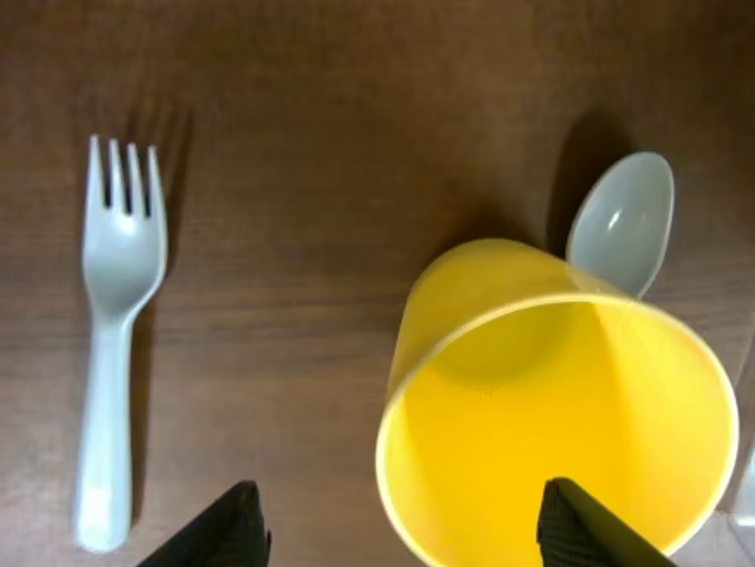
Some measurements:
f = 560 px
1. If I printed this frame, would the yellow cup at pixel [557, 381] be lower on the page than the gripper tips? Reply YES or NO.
NO
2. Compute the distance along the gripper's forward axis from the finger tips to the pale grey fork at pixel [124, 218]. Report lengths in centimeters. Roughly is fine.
Approximately 10 cm
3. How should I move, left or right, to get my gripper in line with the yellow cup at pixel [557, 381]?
Right
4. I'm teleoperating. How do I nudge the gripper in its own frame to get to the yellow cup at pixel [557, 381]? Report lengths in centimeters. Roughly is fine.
Right 5 cm, then down 3 cm, then forward 8 cm
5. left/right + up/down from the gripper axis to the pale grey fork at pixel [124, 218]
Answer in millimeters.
Left 88 mm, then up 22 mm
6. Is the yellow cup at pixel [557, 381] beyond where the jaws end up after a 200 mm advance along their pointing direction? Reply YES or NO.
NO
